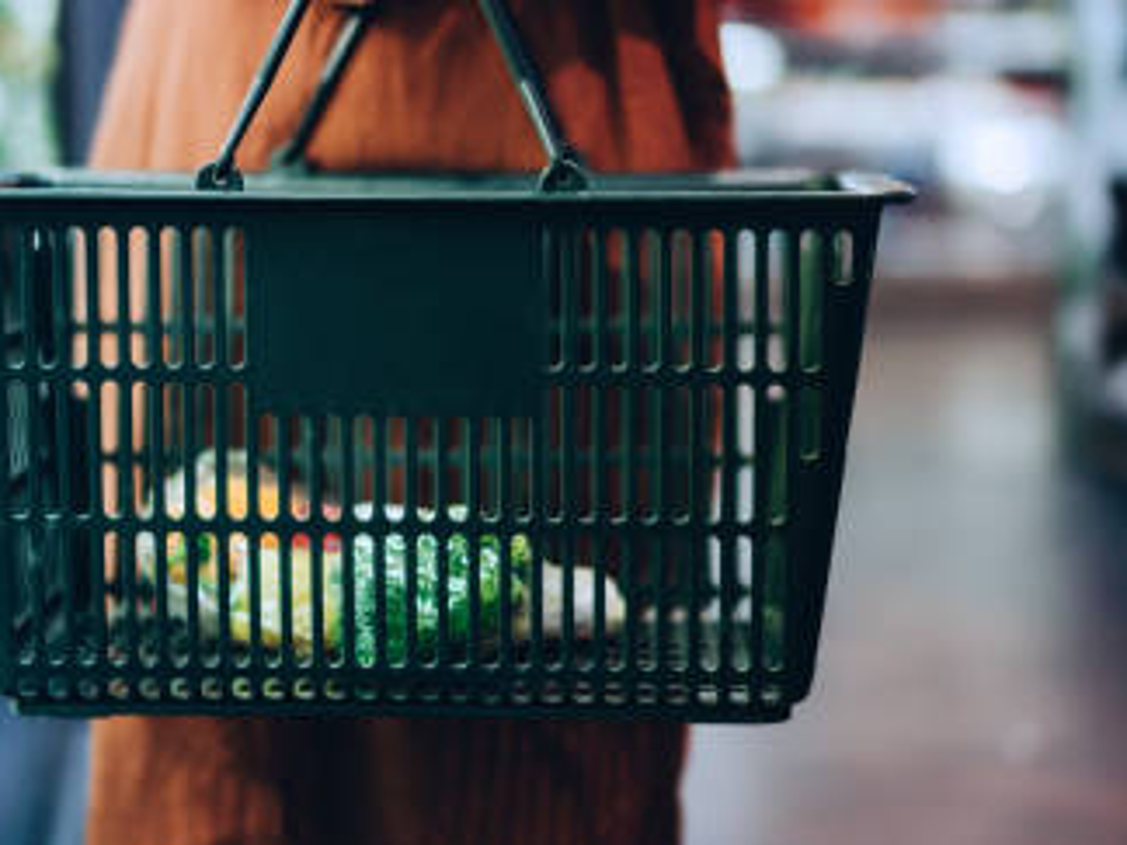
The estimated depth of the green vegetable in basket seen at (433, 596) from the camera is 1242 mm.
